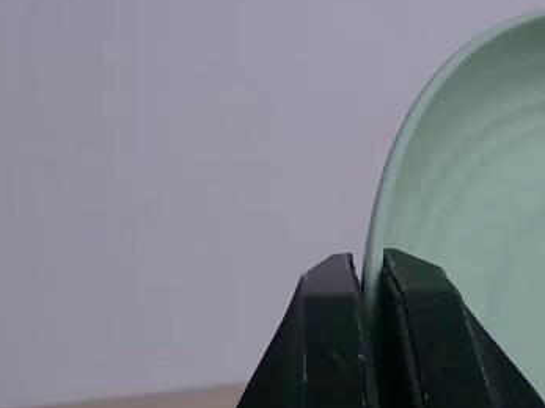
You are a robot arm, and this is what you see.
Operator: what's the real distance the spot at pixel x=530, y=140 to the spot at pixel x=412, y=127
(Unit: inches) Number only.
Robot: 1.6
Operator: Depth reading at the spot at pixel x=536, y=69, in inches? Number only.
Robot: 5.6
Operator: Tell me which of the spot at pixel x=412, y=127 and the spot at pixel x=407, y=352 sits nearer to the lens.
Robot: spot at pixel x=407, y=352
